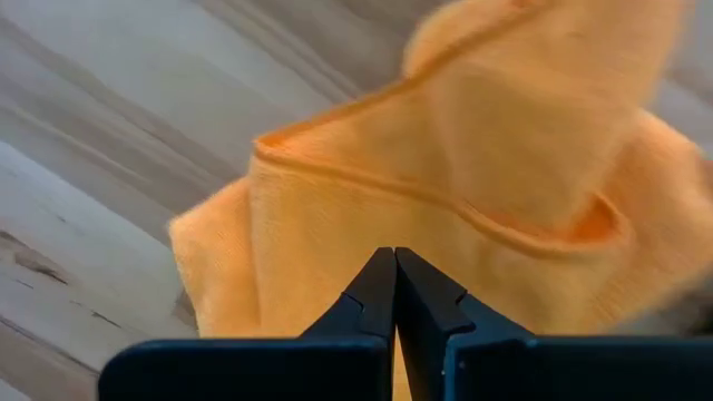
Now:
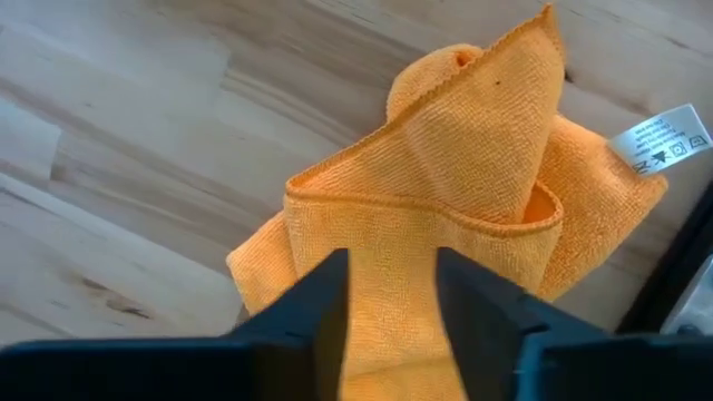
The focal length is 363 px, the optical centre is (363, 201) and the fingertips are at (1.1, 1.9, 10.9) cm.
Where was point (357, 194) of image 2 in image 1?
[346, 168]
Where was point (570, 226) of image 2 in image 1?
[624, 254]
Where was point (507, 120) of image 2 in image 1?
[579, 93]
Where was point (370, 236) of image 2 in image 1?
[355, 226]
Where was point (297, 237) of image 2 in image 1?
[261, 212]
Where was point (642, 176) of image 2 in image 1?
out of view
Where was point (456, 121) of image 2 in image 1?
[505, 85]
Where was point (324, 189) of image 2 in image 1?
[305, 156]
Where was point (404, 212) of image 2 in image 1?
[406, 201]
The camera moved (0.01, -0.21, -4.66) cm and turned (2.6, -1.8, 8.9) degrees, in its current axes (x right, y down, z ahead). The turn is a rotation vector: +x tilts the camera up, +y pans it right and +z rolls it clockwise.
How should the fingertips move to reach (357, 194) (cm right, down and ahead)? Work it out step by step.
Same point in image 1: (346, 168)
Lens distortion: small
Without the rotation = (346, 168) rotated by (-2.6, 1.8, -8.9) degrees = (354, 187)
Shift in y = 187 - 194 = -7 px, too small to triangulate
Estimated depth ≈ 18.8 cm
Right of the camera = (x - centre x) × depth / focal length = (357 - 363) × 18.8 / 363 = -0.3 cm
Down from the camera = (y - centre y) × depth / focal length = (194 - 201) × 18.8 / 363 = -0.4 cm
Offset = (right, down, depth) - fingertips = (-0.3, -0.4, 18.8) - (1.1, 1.9, 10.9) = (-1.4, -2.3, 7.9) cm
Between the fingers? no
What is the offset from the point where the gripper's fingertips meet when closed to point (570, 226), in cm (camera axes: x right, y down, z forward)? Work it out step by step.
Same point in image 1: (624, 254)
Lens distortion: small
Without the rotation = (624, 254) rotated by (-2.6, 1.8, -8.9) degrees = (650, 229)
Shift in x = 650 - 570 = 80 px
Pixels from centre = 650 - 363 = 287 px
Depth = (focal length × move right - pixels from centre × move ahead) / shift = (363 × 0.01 - 287 × (-4.66)) / 80 = (3.63 - (-1337.42)) / 80 = 1341.05 / 80 = 16.8 cm
Right of the camera = (x - centre x) × depth / focal length = (570 - 363) × 16.8 / 363 = 9.6 cm
Down from the camera = (y - centre y) × depth / focal length = (226 - 201) × 16.8 / 363 = 1.2 cm
Offset = (right, down, depth) - fingertips = (9.6, 1.2, 16.8) - (1.1, 1.9, 10.9) = (8.5, -0.7, 5.9) cm
Between the fingers? no
